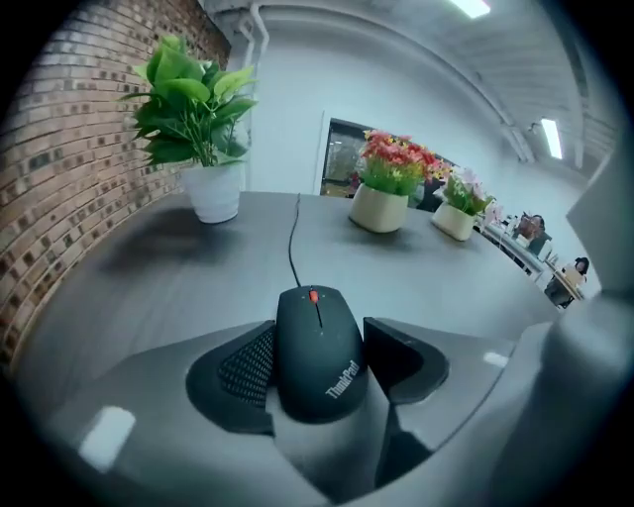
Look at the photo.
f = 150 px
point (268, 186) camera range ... 187 centimetres
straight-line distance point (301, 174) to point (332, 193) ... 53 centimetres
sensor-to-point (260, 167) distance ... 172 centimetres
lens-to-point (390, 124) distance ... 159 centimetres
